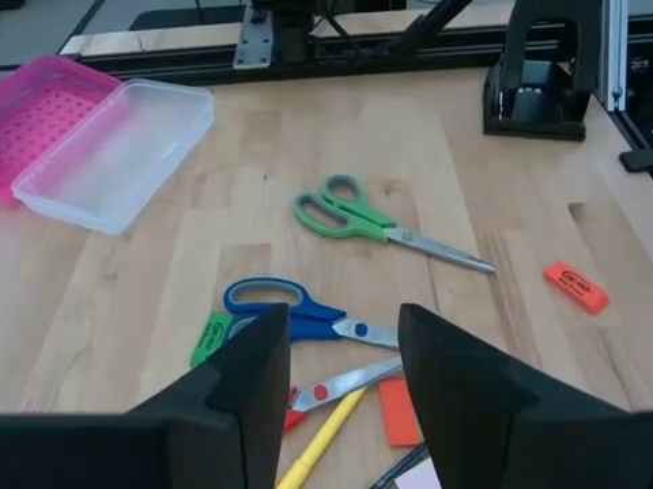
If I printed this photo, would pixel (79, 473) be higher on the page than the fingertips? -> no
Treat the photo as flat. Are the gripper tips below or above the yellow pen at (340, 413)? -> above
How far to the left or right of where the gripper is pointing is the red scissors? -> 10 mm left
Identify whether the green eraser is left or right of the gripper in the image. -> left
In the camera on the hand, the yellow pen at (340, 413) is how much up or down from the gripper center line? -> 156 mm down
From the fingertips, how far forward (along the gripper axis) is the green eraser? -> approx. 221 mm
